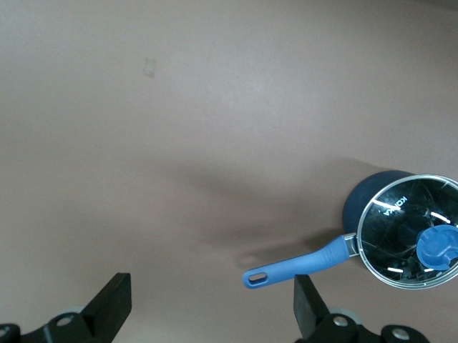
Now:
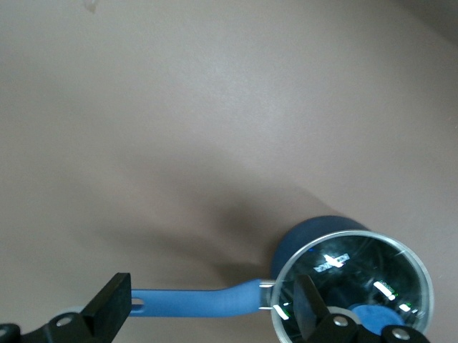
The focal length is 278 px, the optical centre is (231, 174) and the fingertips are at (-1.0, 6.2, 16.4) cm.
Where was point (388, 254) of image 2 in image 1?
[435, 188]
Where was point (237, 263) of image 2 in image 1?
[316, 230]
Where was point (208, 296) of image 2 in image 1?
[310, 257]
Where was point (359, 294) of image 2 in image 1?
[422, 223]
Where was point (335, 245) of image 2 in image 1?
[393, 193]
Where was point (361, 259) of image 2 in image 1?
[415, 197]
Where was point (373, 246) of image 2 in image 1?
[421, 185]
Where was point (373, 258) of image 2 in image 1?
[425, 194]
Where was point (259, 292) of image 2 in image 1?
[346, 244]
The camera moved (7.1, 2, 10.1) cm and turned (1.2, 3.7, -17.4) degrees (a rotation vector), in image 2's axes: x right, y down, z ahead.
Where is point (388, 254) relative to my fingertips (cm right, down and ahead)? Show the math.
Match in image 1: (435, 188)
Lens distortion: small
Corrected for the turn = (435, 188) rotated by (-1.2, -3.7, 17.4) degrees = (396, 248)
Parallax in x = 396 − 388 = 8 px, too small to triangulate
Estimated depth ≈ 28.9 cm
Right of the camera ≈ 16.5 cm
Down from the camera ≈ 8.4 cm
From the fingertips = (right, down, depth) − fingertips = (16.5, 8.4, 28.9) − (-1.0, 6.2, 16.4) = (17.5, 2.2, 12.5) cm
Between the fingers? no
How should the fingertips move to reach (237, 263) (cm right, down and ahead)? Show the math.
Match in image 1: (316, 230)
Lens distortion: small
Corrected for the turn = (316, 230) rotated by (-1.2, -3.7, 17.4) degrees = (276, 255)
Parallax in x = 276 − 237 = 39 px
Pixels from centre = 276 − 231 = 45 px
Depth = (focal length × move right − pixels from centre × move ahead) / parallax = (278 × 7.1 − 45 × 10.1) / 39 = (1973.8 − 454.5) / 39 = 1519.3 / 39 = 39.0 cm
Right of the camera = (x − centre x) × depth / focal length = (237 − 231) × 39.0 / 278 = 0.8 cm
Down from the camera = (y − centre y) × depth / focal length = (263 − 174) × 39.0 / 278 = 12.5 cm
From the fingertips = (right, down, depth) − fingertips = (0.8, 12.5, 39.0) − (-1.0, 6.2, 16.4) = (1.8, 6.3, 22.6) cm
Between the fingers? no
